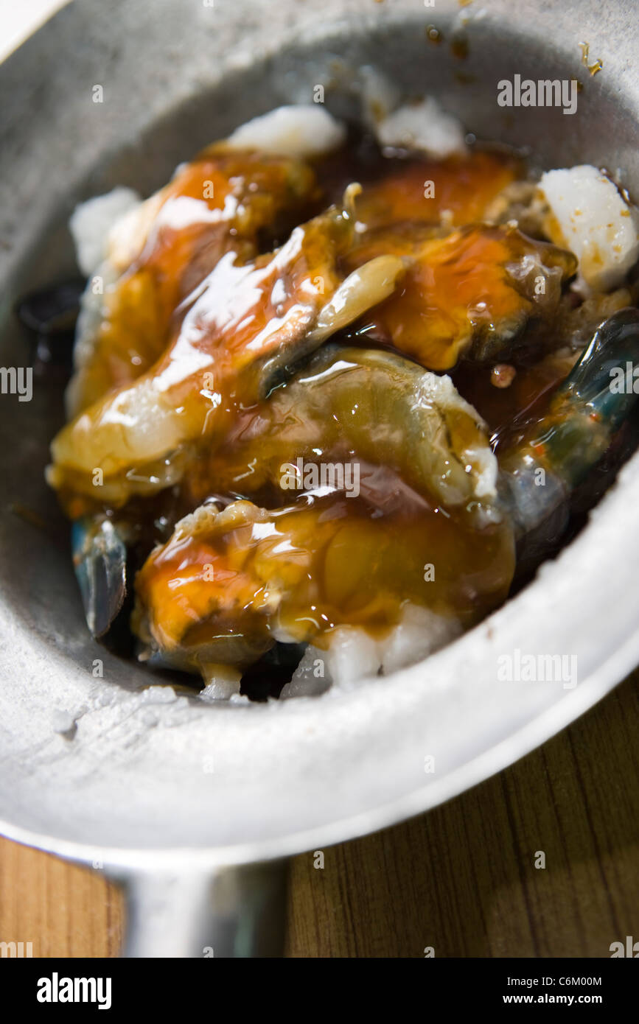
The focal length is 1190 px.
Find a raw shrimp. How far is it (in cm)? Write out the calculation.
Position in the image: (217, 364)
Edge pixels: (63, 496), (349, 241)
Apparent size = √((349 − 63)² + (496 − 241)²) = 383 px
True size ≈ 7.7 cm
Depth = focal length × true size ÷ apparent size = 1190 × 7.7 ÷ 383 = 23.9 cm
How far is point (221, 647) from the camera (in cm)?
22.4
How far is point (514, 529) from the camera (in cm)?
21.4
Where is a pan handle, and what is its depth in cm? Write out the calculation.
Position in the image: (208, 911)
Edge pixels: (128, 919), (284, 905)
Apparent size = √((284 − 128)² + (919 − 905)²) = 157 px
True size ≈ 2.7 cm
Depth = focal length × true size ÷ apparent size = 1190 × 2.7 ÷ 157 = 20.5 cm
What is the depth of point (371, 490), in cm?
22.3
